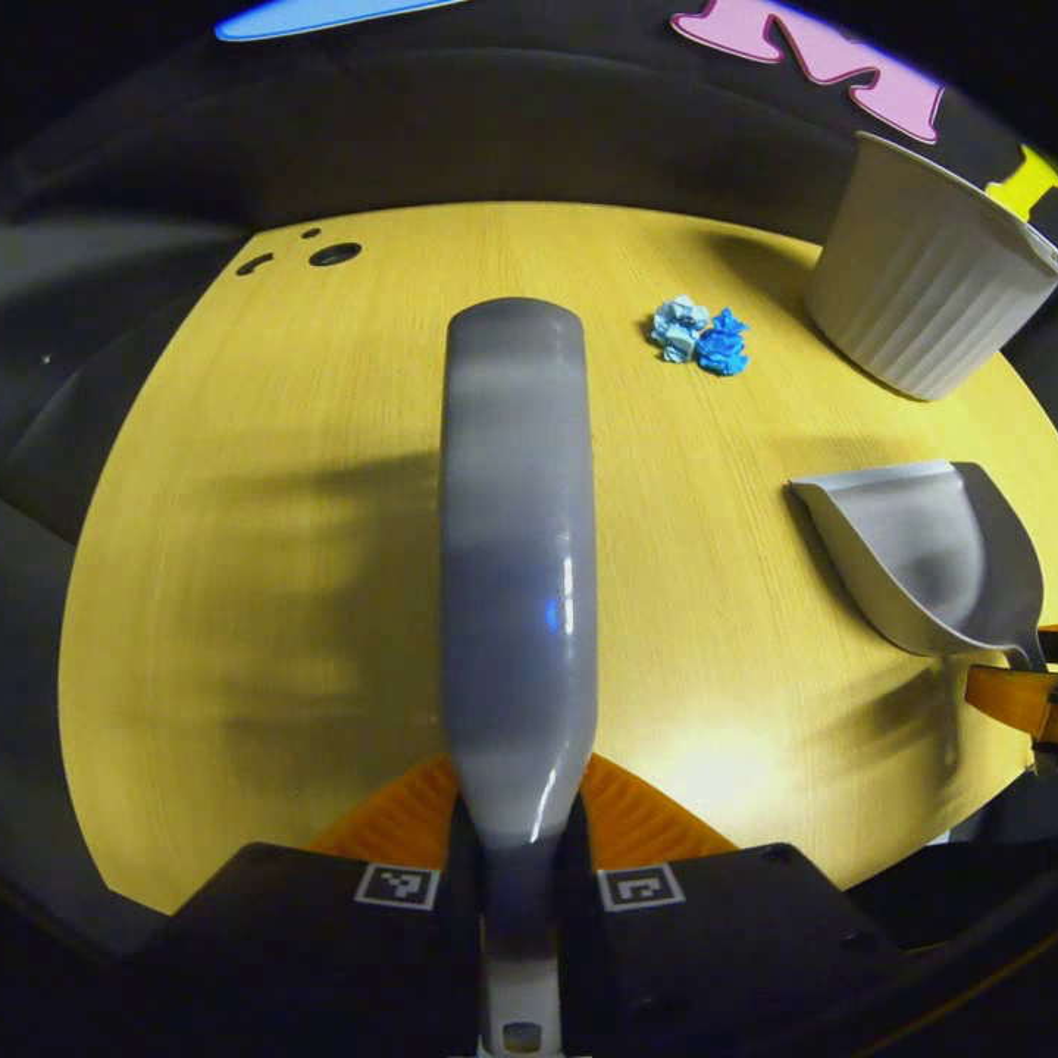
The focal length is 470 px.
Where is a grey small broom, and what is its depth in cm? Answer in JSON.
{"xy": [519, 513], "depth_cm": 10.2}
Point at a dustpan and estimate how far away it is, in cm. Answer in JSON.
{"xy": [925, 559], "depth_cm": 22.6}
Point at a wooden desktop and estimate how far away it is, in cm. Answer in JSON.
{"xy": [243, 588], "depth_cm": 21.4}
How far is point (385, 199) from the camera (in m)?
0.397
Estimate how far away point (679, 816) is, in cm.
8.8
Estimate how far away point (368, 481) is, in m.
0.245
